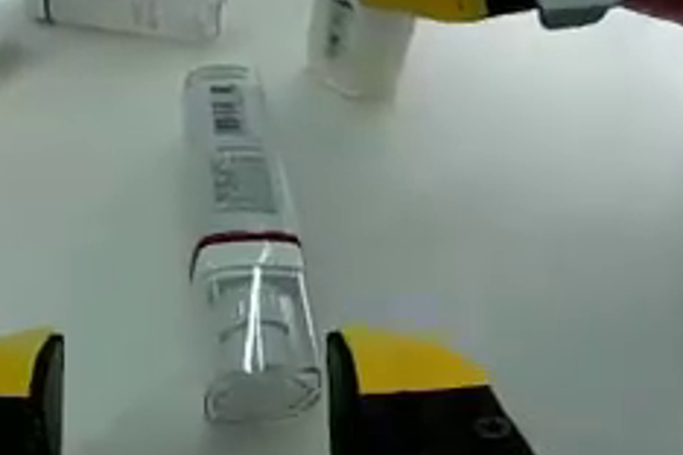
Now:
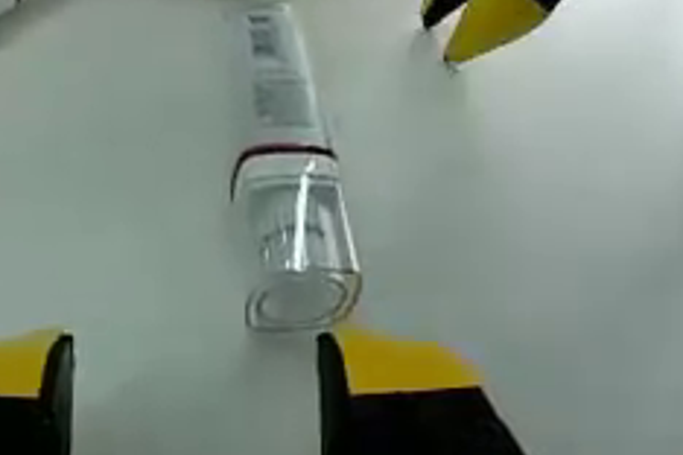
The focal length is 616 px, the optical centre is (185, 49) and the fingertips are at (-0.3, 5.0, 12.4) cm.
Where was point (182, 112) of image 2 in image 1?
[148, 178]
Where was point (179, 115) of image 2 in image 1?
[144, 181]
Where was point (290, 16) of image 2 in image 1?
[254, 83]
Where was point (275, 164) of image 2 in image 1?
[234, 254]
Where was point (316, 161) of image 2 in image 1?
[277, 250]
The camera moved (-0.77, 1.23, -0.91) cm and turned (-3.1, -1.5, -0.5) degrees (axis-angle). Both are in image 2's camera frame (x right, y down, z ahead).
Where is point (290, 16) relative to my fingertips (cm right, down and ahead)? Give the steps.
Same point in image 1: (254, 83)
Lens distortion: small
With the camera's turn undone = (254, 83) rotated by (3.1, 1.5, 0.5) degrees = (270, 50)
Disparity in y = 50 − 16 = 34 px
Pixels from centre = 50 − 49 = 1 px
Depth = (focal length × move down − pixels from centre × move ahead) / disparity = (616 × 1.23 − 1 × (-0.91)) / 34 = (757.68 − (-0.91)) / 34 = 758.59 / 34 = 22.3 cm
Right of the camera = (x − centre x) × depth / focal length = (290 − 185) × 22.3 / 616 = 3.8 cm
Down from the camera = (y − centre y) × depth / focal length = (16 − 49) × 22.3 / 616 = -1.2 cm
Offset = (right, down, depth) − fingertips = (3.8, -1.2, 22.3) − (-0.3, 5.0, 12.4) = (4.1, -6.2, 9.9) cm
Is that point where the fingertips would close? no
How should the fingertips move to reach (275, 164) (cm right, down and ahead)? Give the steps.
Same point in image 1: (234, 254)
Lens distortion: too large to triangulate
Depth by eye ≈ 15.7 cm
Right of the camera = (x − centre x) × depth / focal length = (275 − 185) × 15.7 / 616 = 2.3 cm
Down from the camera = (y − centre y) × depth / focal length = (164 − 49) × 15.7 / 616 = 2.9 cm
Offset = (right, down, depth) − fingertips = (2.3, 2.9, 15.7) − (-0.3, 5.0, 12.4) = (2.6, -2.1, 3.3) cm
Is that point where the fingertips would close? no
